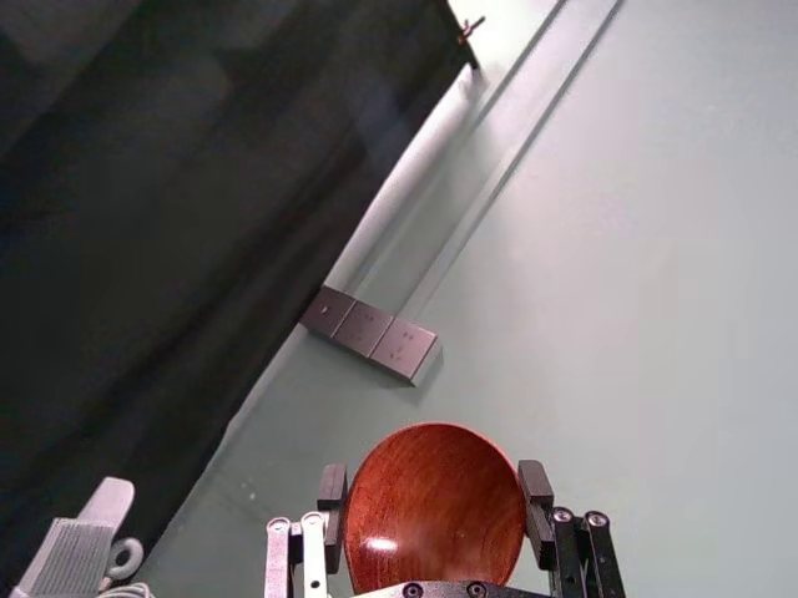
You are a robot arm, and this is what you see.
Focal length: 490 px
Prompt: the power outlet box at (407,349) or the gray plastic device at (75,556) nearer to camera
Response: the gray plastic device

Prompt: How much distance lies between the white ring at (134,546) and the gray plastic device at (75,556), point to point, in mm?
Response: approximately 36 mm

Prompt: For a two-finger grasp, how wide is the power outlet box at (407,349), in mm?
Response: approximately 92 mm

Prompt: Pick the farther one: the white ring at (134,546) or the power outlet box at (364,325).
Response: the power outlet box

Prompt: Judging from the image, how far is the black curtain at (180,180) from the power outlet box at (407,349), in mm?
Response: approximately 434 mm

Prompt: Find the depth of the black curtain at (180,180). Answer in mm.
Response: approximately 735 mm

